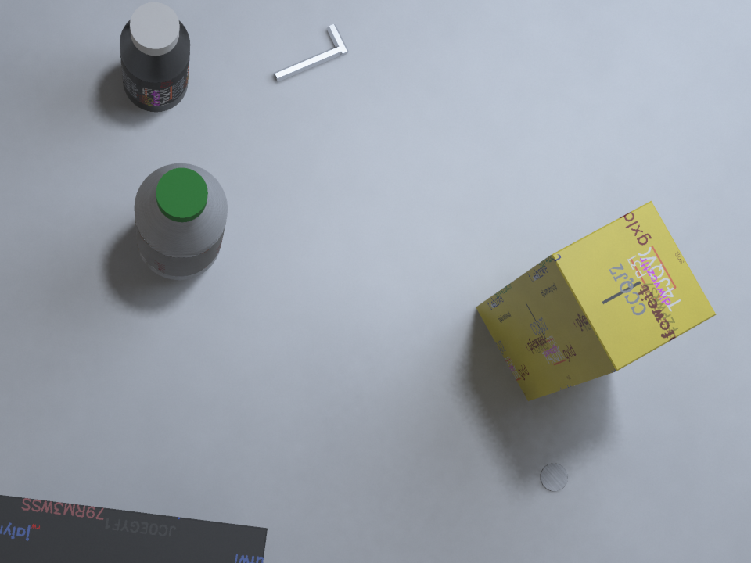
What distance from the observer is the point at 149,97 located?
3.108 ft

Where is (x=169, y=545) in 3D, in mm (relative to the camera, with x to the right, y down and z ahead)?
(-107, 136, 739)

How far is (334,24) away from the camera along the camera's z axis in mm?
1004

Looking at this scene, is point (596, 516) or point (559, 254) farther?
point (596, 516)

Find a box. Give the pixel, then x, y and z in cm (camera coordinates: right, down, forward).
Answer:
(595, 305), at (12.3, 1.3, 79.7)

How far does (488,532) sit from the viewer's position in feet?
3.170

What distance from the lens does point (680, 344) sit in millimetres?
1008

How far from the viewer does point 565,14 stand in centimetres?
103.7

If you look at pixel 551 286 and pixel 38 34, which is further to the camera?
pixel 38 34

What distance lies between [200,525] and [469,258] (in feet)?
1.083

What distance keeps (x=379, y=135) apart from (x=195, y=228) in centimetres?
19.5

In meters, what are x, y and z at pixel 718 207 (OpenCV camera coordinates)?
(0.247, -0.053, 1.030)

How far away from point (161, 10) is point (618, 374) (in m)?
0.398

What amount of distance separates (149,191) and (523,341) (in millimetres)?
259

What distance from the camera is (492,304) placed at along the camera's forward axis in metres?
0.950

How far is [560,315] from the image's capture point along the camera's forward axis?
83.4 cm

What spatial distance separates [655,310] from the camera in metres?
0.801

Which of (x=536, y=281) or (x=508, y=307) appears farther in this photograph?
(x=508, y=307)
